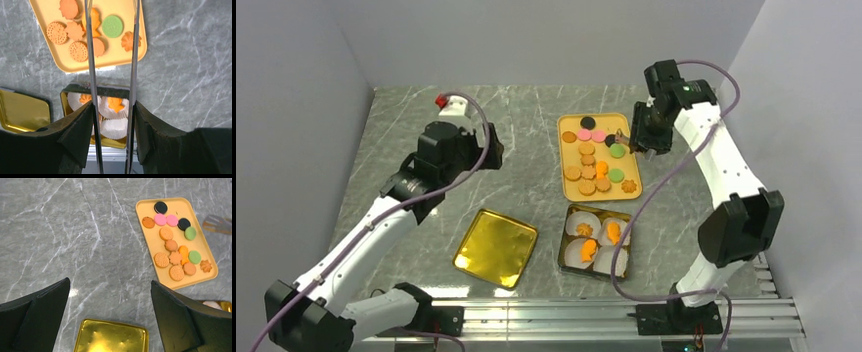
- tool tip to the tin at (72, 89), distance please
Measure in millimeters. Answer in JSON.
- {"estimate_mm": 219}
